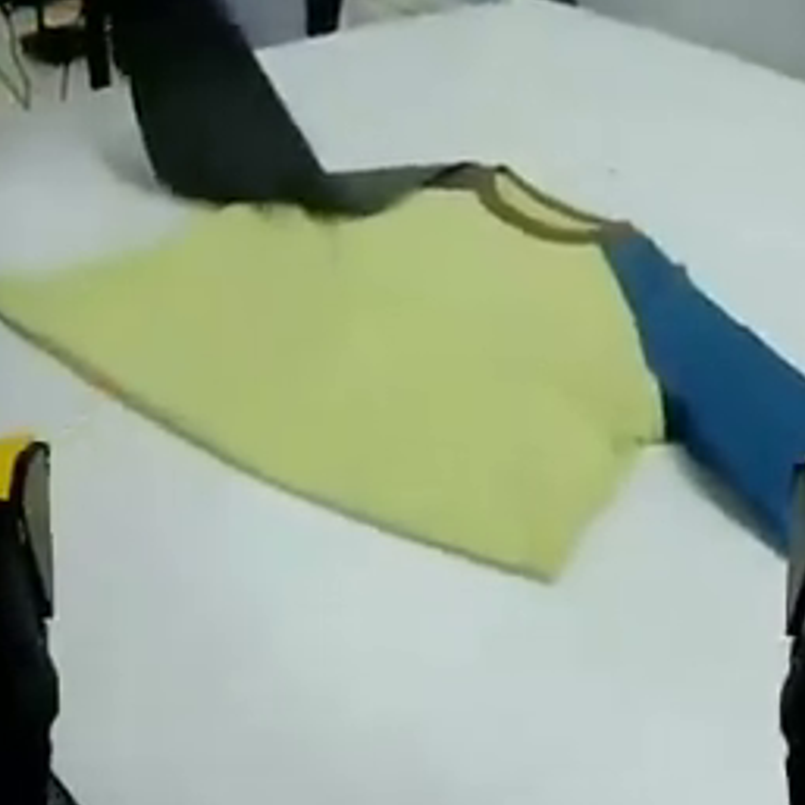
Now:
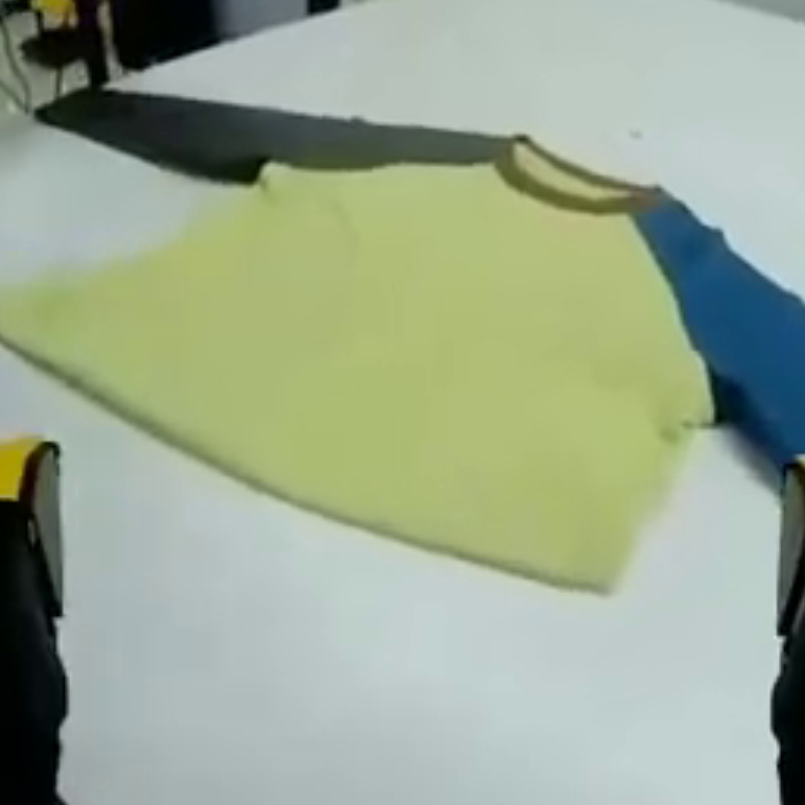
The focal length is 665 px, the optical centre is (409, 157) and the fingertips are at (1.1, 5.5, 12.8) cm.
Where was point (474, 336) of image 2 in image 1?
[446, 346]
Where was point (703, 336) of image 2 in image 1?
[659, 361]
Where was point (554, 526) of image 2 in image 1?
[512, 522]
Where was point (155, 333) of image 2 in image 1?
[148, 322]
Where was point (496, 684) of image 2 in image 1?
[452, 660]
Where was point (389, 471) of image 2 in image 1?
[363, 462]
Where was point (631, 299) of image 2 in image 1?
[594, 323]
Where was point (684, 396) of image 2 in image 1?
[637, 413]
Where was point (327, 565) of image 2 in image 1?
[303, 544]
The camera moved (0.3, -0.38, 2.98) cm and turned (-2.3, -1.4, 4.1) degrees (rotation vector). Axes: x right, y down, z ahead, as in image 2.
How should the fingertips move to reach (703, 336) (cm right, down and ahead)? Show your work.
In image 1: (659, 361)
Lens distortion: large, but it mostly cancels out here
Without the rotation = (659, 361) rotated by (2.3, 1.4, -4.1) degrees = (688, 315)
Disparity in y = 315 − 336 = -21 px
Pixels from centre = 315 − 157 = 158 px
Depth = (focal length × move down − pixels from centre × move ahead) / disparity = (665 × (-0.38) − 158 × 2.98) / (-21) = (-252.7 − 470.84) / (-21) = -723.54 / (-21) = 34.5 cm
Right of the camera ≈ 16.8 cm
Down from the camera ≈ 10.3 cm
Offset = (right, down, depth) − fingertips = (16.8, 10.3, 34.5) − (1.1, 5.5, 12.8) = (15.7, 4.8, 21.7) cm
Would the fingertips close on that exact spot? no
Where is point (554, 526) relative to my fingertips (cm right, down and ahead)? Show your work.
In image 1: (512, 522)
Lens distortion: too large to triangulate
Depth ≈ 24.2 cm
Right of the camera ≈ 6.0 cm
Down from the camera ≈ 15.4 cm
Offset = (right, down, depth) − fingertips = (6.0, 15.4, 24.2) − (1.1, 5.5, 12.8) = (4.9, 9.9, 11.4) cm
Would the fingertips close on that exact spot? no
